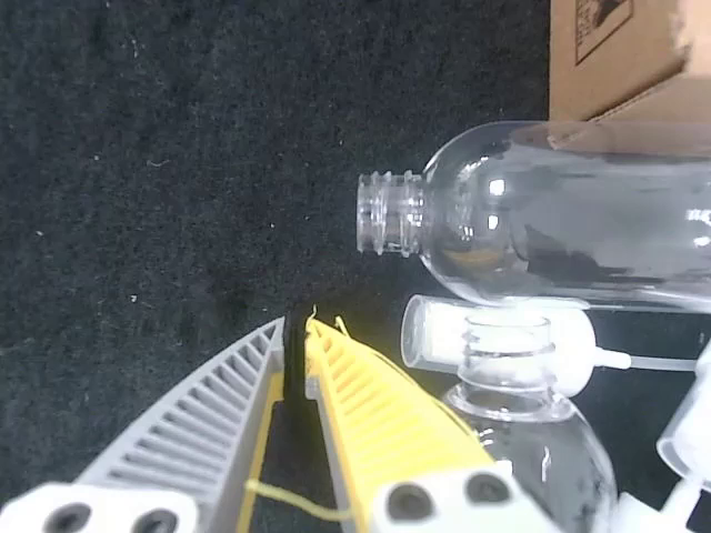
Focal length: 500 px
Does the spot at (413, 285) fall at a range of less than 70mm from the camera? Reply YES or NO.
NO
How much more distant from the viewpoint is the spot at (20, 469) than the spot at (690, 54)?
43mm
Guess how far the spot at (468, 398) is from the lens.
104mm
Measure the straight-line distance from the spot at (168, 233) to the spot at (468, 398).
86mm
